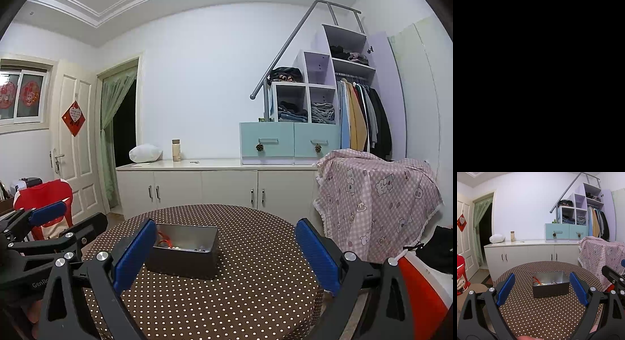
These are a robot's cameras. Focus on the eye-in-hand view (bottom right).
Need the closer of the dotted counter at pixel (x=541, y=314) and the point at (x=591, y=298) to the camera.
The closer one is the point at (x=591, y=298).
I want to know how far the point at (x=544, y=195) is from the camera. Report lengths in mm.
That's 1241 mm.
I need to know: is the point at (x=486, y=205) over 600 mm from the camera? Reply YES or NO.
YES
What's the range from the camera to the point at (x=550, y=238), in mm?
1167 mm.
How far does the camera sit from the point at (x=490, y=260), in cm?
Roughly 114.4 cm.
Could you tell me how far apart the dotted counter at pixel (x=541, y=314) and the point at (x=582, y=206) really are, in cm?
~161.7 cm
